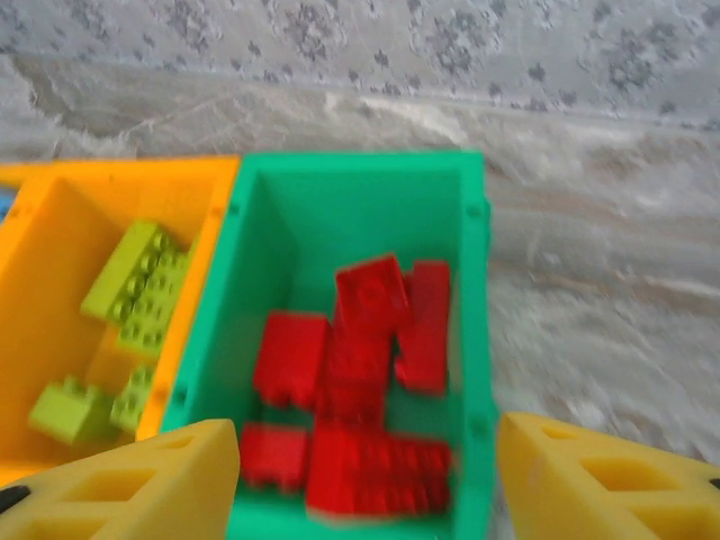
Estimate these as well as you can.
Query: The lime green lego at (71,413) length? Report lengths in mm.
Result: around 44 mm
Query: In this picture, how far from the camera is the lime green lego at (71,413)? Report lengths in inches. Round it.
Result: around 9 in
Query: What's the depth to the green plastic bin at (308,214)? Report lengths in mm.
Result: around 240 mm
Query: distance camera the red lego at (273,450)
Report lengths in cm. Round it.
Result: around 20 cm
